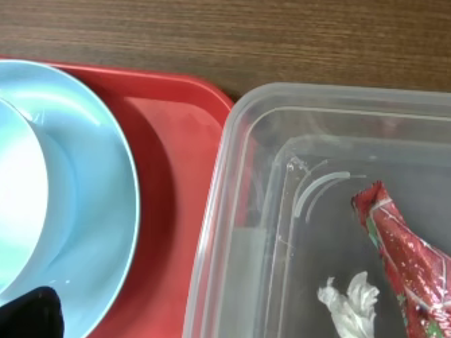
Query: Do we move right or left to line up with the red tray at column 171, row 109?
A) right B) left
Result: B
Query: Where's the red wrapper at column 440, row 292 relative to the claw, left or right?
A) left B) right
Result: B
Query: How far does the hand have to reach forward to get level with the red wrapper at column 440, row 292?
A) 58 mm B) 93 mm C) 36 mm
Result: B
Query: How far in the gripper's pointing direction does the red tray at column 171, row 109 lie beyond the fingertips?
A) 109 mm B) 66 mm C) 40 mm D) 180 mm
Result: D
